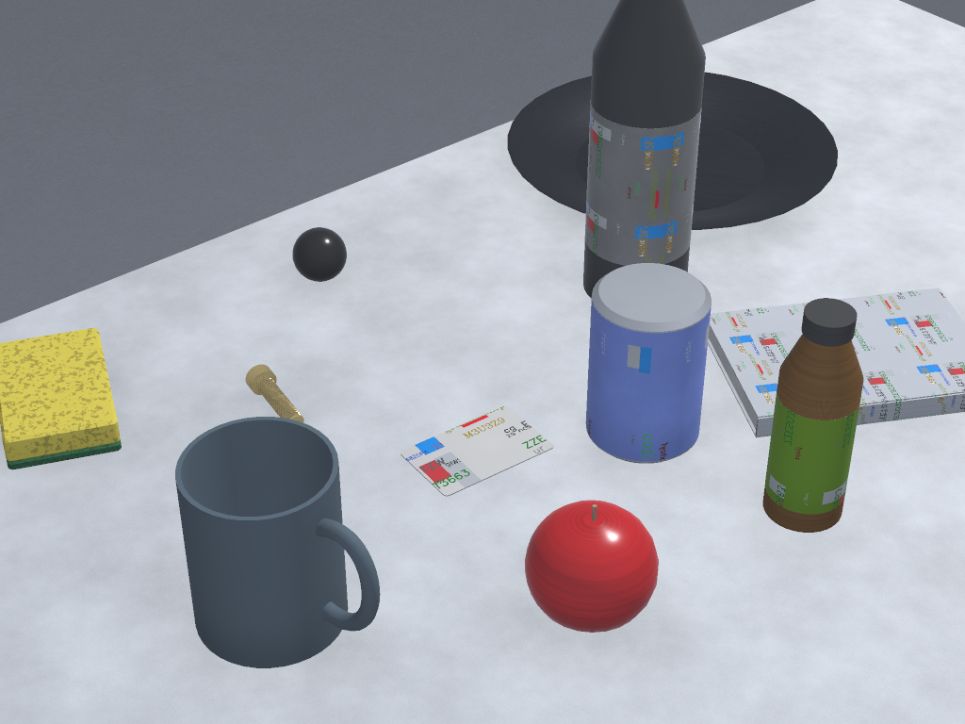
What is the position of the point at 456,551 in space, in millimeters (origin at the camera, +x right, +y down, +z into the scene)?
(-16, 114, 1036)

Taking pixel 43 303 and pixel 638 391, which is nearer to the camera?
pixel 638 391

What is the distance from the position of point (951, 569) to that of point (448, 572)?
299mm

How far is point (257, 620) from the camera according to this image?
0.938 m

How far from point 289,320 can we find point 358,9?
2.354 metres

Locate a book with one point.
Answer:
(887, 344)

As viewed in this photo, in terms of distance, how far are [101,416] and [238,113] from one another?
2.091 m

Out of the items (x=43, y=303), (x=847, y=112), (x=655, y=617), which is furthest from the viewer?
(x=43, y=303)

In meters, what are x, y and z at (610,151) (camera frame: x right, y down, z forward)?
(0.087, -0.143, 1.172)

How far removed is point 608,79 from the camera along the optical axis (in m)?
1.144

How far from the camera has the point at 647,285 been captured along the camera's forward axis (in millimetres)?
1071

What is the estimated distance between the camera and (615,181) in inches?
46.53

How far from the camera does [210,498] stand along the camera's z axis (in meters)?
0.976

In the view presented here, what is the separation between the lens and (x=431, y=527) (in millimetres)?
1054

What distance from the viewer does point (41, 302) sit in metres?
2.637

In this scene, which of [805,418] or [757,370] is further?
[757,370]

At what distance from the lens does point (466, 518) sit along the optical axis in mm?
1061

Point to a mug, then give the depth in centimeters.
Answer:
[275,560], 91.3 centimeters

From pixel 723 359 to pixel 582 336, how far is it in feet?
0.333
